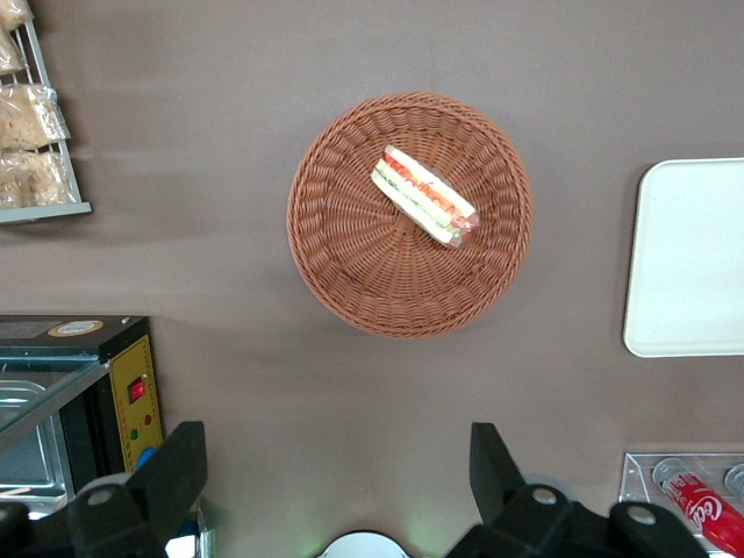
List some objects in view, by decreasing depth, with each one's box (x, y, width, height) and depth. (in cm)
white tray: [624, 158, 120, 199], 60.8 cm
brown wicker basket: [287, 92, 245, 245], 59.7 cm
red cola bottle: [652, 458, 92, 100], 56.2 cm
packaged bread: [0, 151, 76, 55], 54.6 cm
gray wire rack: [0, 21, 92, 203], 53.8 cm
packaged bread: [0, 159, 33, 50], 53.4 cm
packaged bread: [0, 84, 69, 66], 52.5 cm
black yellow toaster oven: [0, 315, 163, 200], 52.1 cm
packaged bread: [371, 145, 109, 103], 49.1 cm

